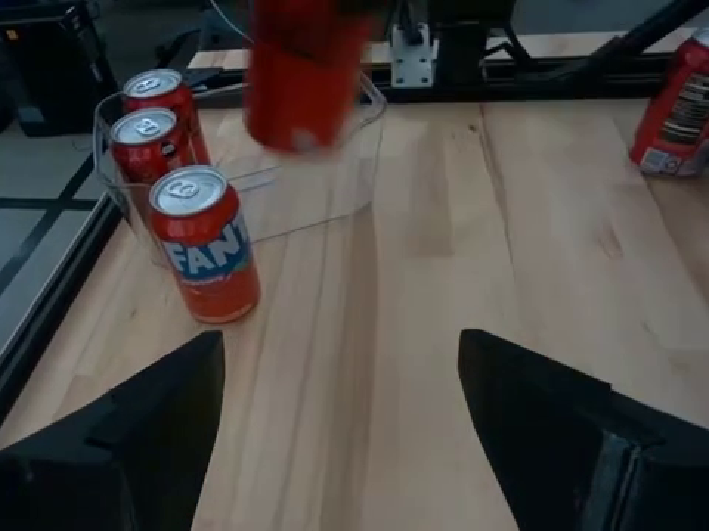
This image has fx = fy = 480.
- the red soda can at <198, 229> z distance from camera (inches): 13
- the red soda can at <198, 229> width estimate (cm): 6
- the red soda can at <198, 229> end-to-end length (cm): 13
